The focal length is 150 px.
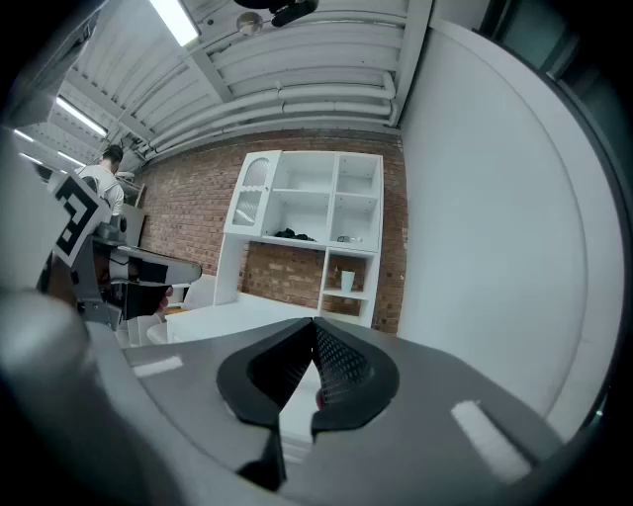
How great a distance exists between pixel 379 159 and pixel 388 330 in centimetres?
125.3

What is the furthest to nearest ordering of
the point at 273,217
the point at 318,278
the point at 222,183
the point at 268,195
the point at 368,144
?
the point at 222,183
the point at 368,144
the point at 318,278
the point at 273,217
the point at 268,195

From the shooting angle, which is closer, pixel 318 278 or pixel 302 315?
pixel 302 315

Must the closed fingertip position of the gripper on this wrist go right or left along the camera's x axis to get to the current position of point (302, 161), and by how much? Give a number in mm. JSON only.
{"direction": "left", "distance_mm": 86}

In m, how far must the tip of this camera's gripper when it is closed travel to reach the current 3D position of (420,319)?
0.996

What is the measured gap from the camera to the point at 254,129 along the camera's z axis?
1.468 metres

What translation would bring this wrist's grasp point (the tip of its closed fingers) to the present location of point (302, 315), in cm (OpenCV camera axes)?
(-8.0, 43.0, 89.7)

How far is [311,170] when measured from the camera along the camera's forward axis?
113.8 centimetres

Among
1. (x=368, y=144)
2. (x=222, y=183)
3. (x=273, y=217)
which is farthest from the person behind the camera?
(x=222, y=183)

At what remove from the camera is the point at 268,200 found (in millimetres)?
921

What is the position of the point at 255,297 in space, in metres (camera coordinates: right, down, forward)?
(-0.454, 0.388, 1.080)

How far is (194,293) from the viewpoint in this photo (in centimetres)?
114.4

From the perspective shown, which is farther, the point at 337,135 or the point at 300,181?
the point at 337,135

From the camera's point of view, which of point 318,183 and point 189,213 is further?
point 189,213

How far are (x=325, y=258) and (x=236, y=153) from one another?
1629mm

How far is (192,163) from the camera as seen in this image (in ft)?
5.122

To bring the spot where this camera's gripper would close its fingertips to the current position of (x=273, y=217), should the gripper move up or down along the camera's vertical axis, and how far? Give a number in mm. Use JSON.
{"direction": "up", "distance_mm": 264}

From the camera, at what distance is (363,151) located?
1250 mm

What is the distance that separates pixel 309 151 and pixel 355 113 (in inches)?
31.36

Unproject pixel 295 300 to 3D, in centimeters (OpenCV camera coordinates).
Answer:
(-14.9, 41.4, 112.0)

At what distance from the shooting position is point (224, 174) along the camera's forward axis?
142.0 centimetres

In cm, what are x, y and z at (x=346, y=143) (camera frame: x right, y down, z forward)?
(32.0, -103.3, 128.6)

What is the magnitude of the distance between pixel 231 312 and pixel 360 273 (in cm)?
93.6

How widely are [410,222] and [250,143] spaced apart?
185.4cm

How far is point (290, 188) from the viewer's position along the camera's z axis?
3.872 ft

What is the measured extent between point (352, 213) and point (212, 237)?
1.330m

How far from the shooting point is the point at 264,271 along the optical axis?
118.7 cm
